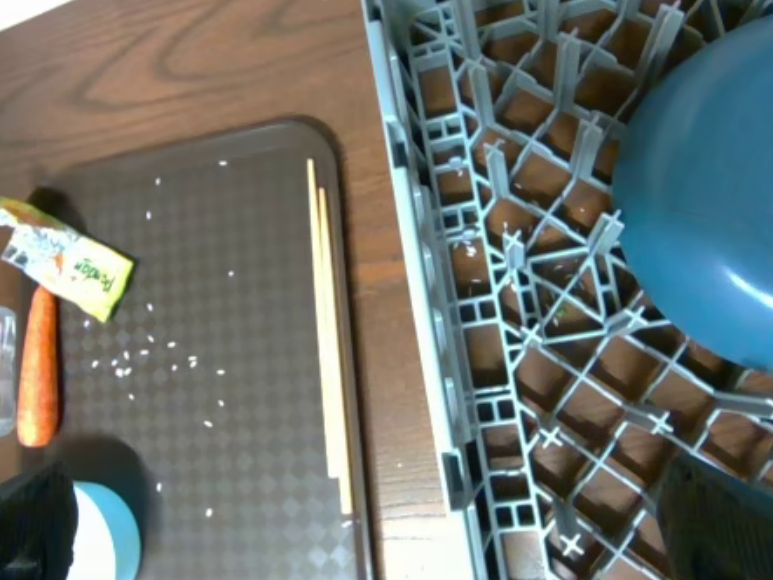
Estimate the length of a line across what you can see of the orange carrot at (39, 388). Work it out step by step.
Physical size ≈ 13.2 cm
Endpoints: (35, 446), (46, 288)
Size in pixels = √((46 - 35)² + (446 - 288)²) = 158 px
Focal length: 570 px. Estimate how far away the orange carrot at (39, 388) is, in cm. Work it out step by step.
Distance = focal length · physical size / size in pixels = 570 · 13.2 / 158 = 47.6 cm
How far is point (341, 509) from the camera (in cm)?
40.4
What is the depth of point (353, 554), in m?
0.40
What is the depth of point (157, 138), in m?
0.49
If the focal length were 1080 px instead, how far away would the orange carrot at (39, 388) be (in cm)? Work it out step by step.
Distance = focal length · physical size / size in pixels = 1080 · 13.2 / 158 = 90.2 cm
